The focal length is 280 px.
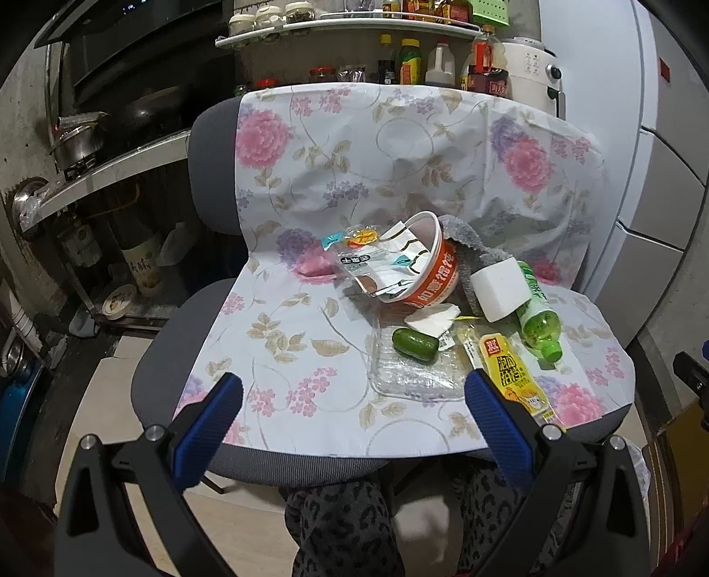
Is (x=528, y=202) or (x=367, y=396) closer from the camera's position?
(x=367, y=396)

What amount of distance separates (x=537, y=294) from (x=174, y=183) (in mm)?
1282

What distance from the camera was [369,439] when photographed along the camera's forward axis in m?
0.306

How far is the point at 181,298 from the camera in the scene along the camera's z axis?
42.35 inches

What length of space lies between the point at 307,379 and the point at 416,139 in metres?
0.445

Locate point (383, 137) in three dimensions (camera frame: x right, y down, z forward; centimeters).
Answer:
(5.3, -27.3, 44.5)

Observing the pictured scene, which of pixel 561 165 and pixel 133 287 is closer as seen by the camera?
pixel 561 165

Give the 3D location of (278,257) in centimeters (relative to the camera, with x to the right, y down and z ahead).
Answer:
(-16.9, -7.0, 59.8)

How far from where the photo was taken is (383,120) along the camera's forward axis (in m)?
0.434

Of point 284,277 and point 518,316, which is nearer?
point 518,316

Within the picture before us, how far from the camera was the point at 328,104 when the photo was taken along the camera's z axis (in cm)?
43.6

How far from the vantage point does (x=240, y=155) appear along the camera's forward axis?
48.6 centimetres

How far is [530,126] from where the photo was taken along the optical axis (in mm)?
411

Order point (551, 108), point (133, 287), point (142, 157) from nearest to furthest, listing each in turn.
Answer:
point (551, 108), point (142, 157), point (133, 287)

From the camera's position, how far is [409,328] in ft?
1.440

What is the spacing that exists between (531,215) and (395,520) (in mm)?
839

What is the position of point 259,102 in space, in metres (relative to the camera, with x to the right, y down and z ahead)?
(-0.190, -0.377, 0.439)

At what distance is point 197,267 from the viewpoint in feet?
3.498

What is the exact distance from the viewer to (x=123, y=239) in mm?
961

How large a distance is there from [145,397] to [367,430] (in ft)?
1.266

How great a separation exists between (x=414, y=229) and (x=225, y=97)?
80.5 cm

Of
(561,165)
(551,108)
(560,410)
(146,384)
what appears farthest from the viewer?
(551,108)

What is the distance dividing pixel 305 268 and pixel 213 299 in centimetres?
21.6
